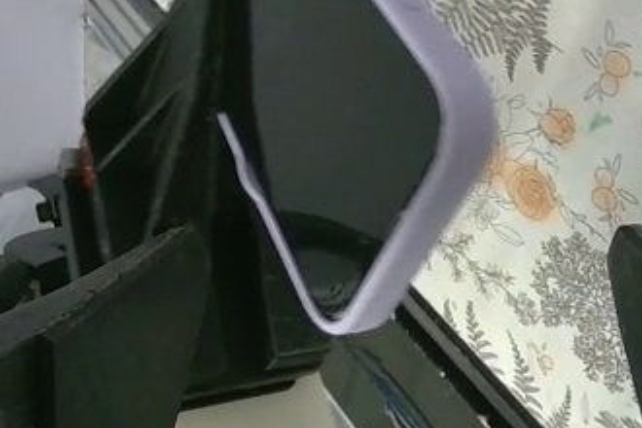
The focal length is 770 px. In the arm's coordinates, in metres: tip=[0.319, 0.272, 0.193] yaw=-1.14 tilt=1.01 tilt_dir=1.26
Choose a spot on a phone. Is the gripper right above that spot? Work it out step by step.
Phone: pixel (358, 123)
Where the gripper would land: (406, 244)
Offset right in the image ≈ -0.020 m
Offset up in the image ≈ 0.021 m
Image right, in the arm's axes = (cos(yaw), sin(yaw)) = (cos(-1.14), sin(-1.14)) = (0.418, -0.909)
Image up, in the arm's axes = (-sin(yaw), cos(yaw)) = (0.909, 0.418)
Move = offset right * image right + offset up * image up = -0.020 * (0.418, -0.909) + 0.021 * (0.909, 0.418) = (0.011, 0.027) m
New position = tip + move = (0.319, 0.272) + (0.011, 0.027) = (0.330, 0.299) m
Length of the move = sqrt(0.011^2 + 0.027^2) = 0.029 m
Lined up (within 0.02 m)? 0.029 >= 0.02, so no
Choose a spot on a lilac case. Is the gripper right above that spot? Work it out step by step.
Lilac case: pixel (463, 98)
Where the gripper would land: (406, 244)
Offset right in the image ≈ 0.011 m
Offset up in the image ≈ 0.030 m
Image right, in the arm's axes = (cos(yaw), sin(yaw)) = (cos(-1.14), sin(-1.14)) = (0.418, -0.909)
Image up, in the arm's axes = (-sin(yaw), cos(yaw)) = (0.909, 0.418)
Move = offset right * image right + offset up * image up = 0.011 * (0.418, -0.909) + 0.030 * (0.909, 0.418) = (0.032, 0.003) m
New position = tip + move = (0.319, 0.272) + (0.032, 0.003) = (0.351, 0.275) m
Length of the move = sqrt(0.032^2 + 0.003^2) = 0.032 m
Lined up (within 0.02 m)? 0.032 >= 0.02, so no
